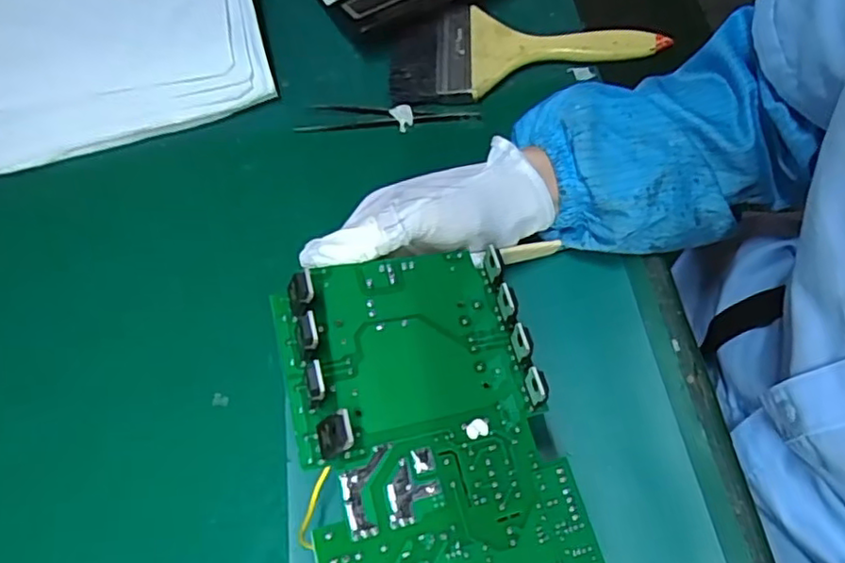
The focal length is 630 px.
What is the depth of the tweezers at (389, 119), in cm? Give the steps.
Edge pixels: (313, 110), (474, 107)
Physical size across the view ≈ 11.7 cm
Size in pixels = sqrt((474 - 313)^2 + (110 - 107)^2) = 161 px
Distance from the camera = focal length * physical size / size in pixels = 630 * 11.7 / 161 = 45.8 cm
